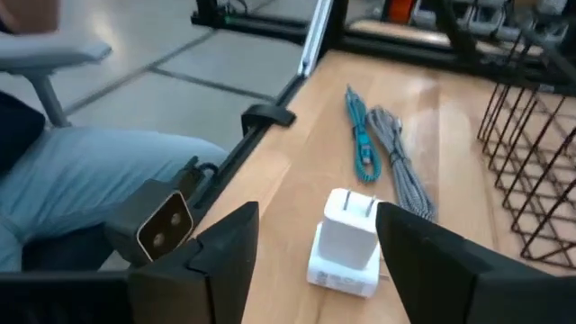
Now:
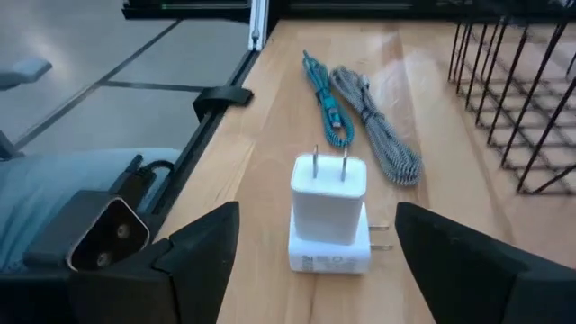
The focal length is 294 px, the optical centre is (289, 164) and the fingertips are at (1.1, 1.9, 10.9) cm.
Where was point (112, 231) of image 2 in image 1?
[168, 217]
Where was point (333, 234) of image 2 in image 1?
[349, 258]
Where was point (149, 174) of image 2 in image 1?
[199, 174]
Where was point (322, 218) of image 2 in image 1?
[344, 244]
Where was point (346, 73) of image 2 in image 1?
[382, 113]
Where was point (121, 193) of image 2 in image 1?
[180, 188]
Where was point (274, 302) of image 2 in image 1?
[288, 306]
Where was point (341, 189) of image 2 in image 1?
[364, 223]
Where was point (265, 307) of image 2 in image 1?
[279, 308]
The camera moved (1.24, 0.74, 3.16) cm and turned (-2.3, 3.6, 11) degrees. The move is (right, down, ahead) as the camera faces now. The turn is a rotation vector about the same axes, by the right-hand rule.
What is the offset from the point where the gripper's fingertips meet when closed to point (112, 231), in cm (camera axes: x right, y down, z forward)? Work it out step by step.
In image 1: (168, 217)
Lens distortion: small
Corrected for the turn = (168, 217) rotated by (2.3, -3.6, -11) degrees = (159, 230)
Parallax in x = 159 - 112 = 47 px
Pixels from centre = 159 - 289 = -130 px
Depth = (focal length × move right - pixels from centre × move ahead) / parallax = (294 × 1.24 - (-130) × 3.16) / 47 = (364.56 - (-410.8)) / 47 = 775.36 / 47 = 16.5 cm
Right of the camera ≈ -10.1 cm
Down from the camera ≈ 3.8 cm
Offset = (right, down, depth) - fingertips = (-10.1, 3.8, 16.5) - (1.1, 1.9, 10.9) = (-11.2, 1.9, 5.6) cm
If I closed now, would that point be between the fingertips? no
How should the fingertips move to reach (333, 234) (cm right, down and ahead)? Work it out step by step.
In image 1: (349, 258)
Lens distortion: small
Corrected for the turn = (349, 258) rotated by (2.3, -3.6, -11) degrees = (345, 233)
Parallax in x = 345 - 333 = 12 px
Pixels from centre = 345 - 289 = 56 px
Depth = (focal length × move right - pixels from centre × move ahead) / parallax = (294 × 1.24 - 56 × 3.16) / 12 = (364.56 - 176.96) / 12 = 187.6 / 12 = 15.6 cm
Right of the camera = (x - centre x) × depth / focal length = (333 - 289) × 15.6 / 294 = 2.3 cm
Down from the camera = (y - centre y) × depth / focal length = (234 - 164) × 15.6 / 294 = 3.7 cm
Offset = (right, down, depth) - fingertips = (2.3, 3.7, 15.6) - (1.1, 1.9, 10.9) = (1.2, 1.8, 4.7) cm
If I closed now, would that point be between the fingertips? no
